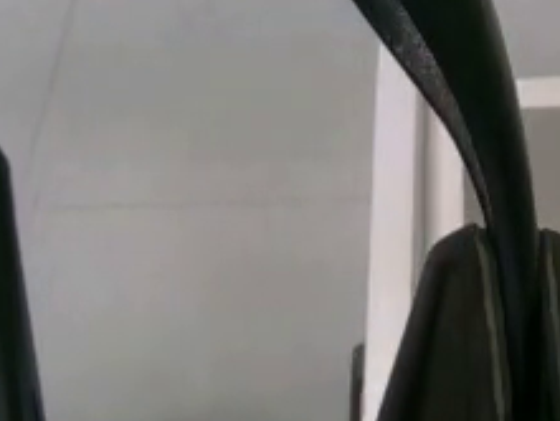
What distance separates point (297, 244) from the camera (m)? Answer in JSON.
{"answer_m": 0.951}
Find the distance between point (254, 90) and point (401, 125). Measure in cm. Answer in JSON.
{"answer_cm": 73.8}
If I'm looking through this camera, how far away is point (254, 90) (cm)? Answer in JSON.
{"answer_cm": 109.3}
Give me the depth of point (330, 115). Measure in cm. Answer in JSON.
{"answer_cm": 103.3}
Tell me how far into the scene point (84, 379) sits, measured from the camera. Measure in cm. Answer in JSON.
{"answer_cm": 94.6}
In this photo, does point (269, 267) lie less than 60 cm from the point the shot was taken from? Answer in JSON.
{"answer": false}
